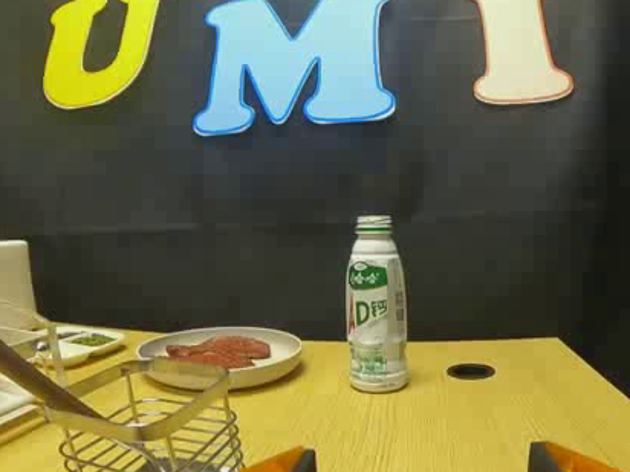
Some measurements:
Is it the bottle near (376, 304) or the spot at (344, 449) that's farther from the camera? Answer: The bottle near (376, 304), by depth.
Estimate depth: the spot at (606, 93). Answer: Roughly 699 mm from the viewpoint.
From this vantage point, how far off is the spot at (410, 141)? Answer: 776 mm.
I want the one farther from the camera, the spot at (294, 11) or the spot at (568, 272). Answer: Farther: the spot at (294, 11)
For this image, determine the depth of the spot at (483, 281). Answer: The camera is 744 mm from the spot at (483, 281).
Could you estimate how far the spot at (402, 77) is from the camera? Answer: That's 781 mm.
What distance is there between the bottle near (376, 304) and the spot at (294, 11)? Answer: Looks like 653 mm.
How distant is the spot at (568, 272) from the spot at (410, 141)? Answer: Roughly 349 mm.
